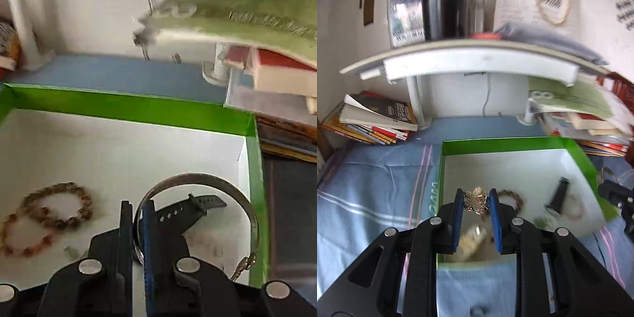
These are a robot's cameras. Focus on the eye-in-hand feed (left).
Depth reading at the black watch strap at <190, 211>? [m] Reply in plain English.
Looks like 0.238 m.
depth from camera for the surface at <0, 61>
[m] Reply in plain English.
Somewhere near 0.400 m.
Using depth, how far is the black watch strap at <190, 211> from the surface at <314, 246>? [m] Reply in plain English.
approx 0.126 m
